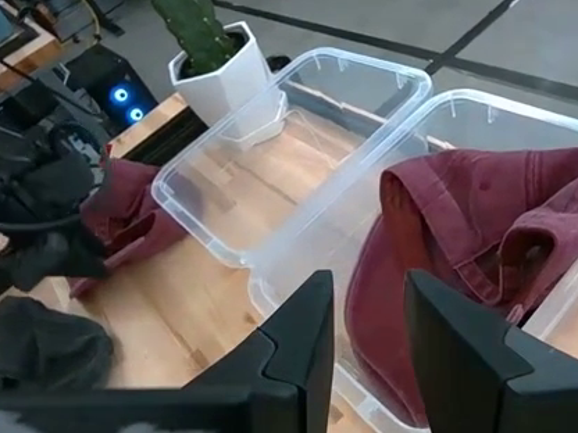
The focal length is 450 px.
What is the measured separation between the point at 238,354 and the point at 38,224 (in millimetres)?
469

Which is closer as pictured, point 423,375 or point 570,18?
point 423,375

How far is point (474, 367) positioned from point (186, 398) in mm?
49

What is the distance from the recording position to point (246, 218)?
61.2cm

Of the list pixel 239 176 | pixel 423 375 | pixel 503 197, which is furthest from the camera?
pixel 239 176

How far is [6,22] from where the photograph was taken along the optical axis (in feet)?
5.97

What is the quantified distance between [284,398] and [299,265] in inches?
12.28

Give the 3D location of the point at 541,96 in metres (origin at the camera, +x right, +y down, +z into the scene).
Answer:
(0.988, -0.472, 1.673)

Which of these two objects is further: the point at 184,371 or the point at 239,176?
the point at 239,176

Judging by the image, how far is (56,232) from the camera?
48.2cm

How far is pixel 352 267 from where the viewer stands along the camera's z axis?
15.42 inches

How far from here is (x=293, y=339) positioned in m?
0.07

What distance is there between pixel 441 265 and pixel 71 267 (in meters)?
0.39

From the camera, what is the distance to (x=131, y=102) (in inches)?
90.28

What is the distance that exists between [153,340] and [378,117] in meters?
0.36

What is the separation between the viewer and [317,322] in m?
0.08

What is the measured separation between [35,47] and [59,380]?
1354 millimetres

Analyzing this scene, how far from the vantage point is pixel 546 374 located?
2.27 inches

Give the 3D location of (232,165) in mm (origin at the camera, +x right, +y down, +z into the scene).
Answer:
(-83, -77, 698)

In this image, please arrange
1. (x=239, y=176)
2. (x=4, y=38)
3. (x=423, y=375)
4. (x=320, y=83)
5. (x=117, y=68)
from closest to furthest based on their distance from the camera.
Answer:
1. (x=423, y=375)
2. (x=320, y=83)
3. (x=239, y=176)
4. (x=4, y=38)
5. (x=117, y=68)

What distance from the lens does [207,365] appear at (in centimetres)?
48.7

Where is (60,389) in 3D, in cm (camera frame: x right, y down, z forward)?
(-25.1, 19.1, 52.2)

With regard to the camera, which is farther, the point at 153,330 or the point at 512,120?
the point at 153,330
